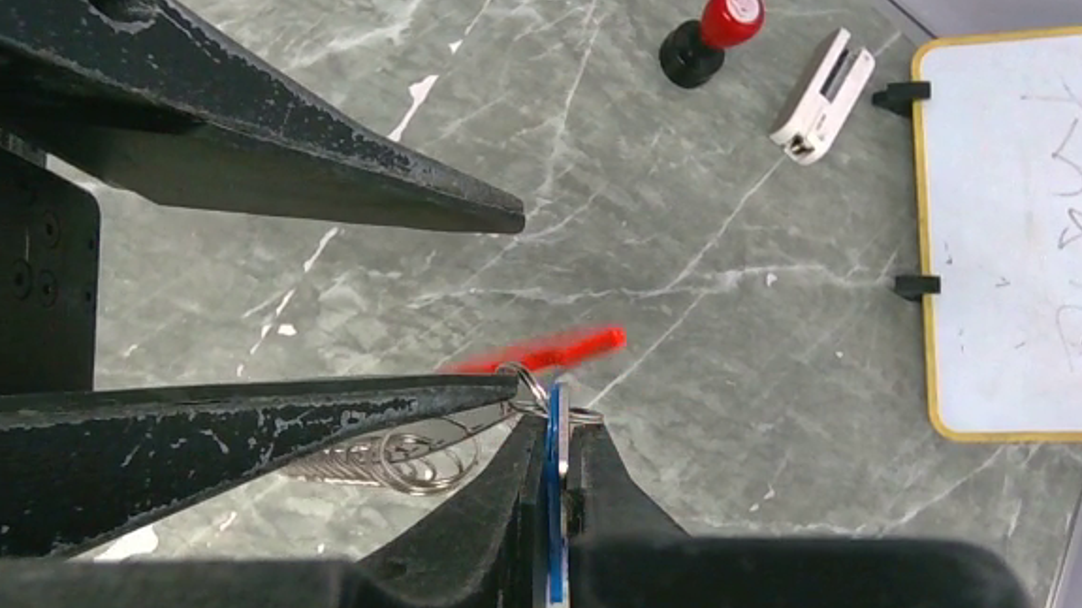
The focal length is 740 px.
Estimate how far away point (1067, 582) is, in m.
0.61
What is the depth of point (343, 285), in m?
0.41
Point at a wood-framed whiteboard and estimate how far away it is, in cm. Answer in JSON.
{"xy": [1047, 130], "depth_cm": 53.1}
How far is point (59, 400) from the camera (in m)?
0.09
